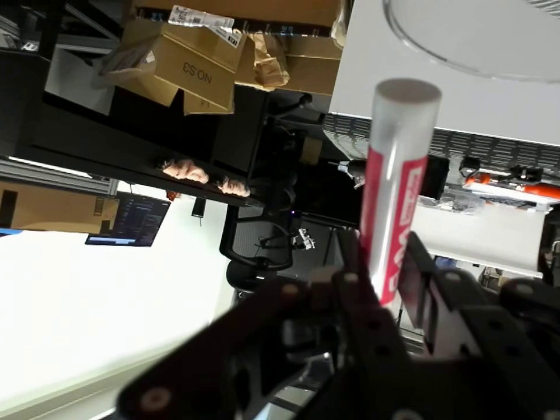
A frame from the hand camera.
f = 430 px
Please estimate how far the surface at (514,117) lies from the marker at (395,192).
Roughly 0.667 m.
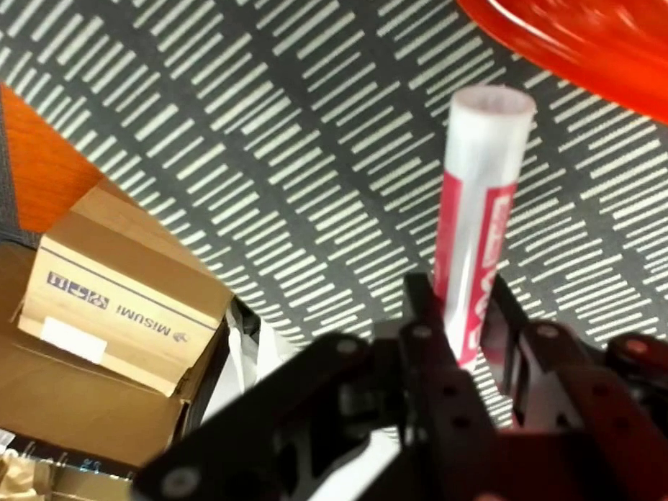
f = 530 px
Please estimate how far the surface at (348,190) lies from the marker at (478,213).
Roughly 0.089 m.
